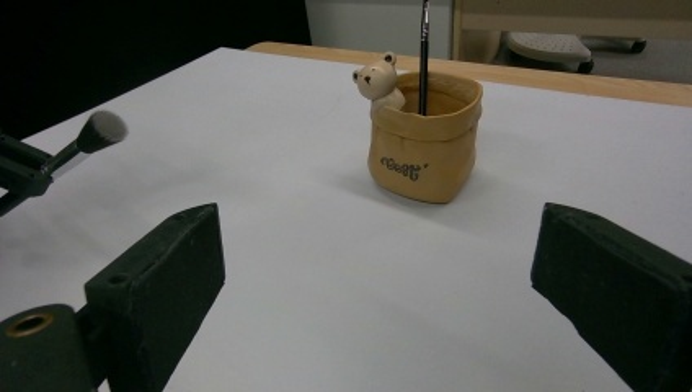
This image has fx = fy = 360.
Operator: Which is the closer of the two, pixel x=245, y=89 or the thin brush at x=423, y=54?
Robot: the thin brush at x=423, y=54
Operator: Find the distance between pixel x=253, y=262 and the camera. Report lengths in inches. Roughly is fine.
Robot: approx. 10 inches
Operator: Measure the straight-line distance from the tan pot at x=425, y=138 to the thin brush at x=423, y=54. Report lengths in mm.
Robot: approx. 78 millimeters
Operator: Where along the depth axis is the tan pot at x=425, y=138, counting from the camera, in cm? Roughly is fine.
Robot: approx. 23 centimeters
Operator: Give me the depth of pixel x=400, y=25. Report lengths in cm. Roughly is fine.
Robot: approx. 150 centimeters
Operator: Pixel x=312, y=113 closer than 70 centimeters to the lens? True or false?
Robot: true
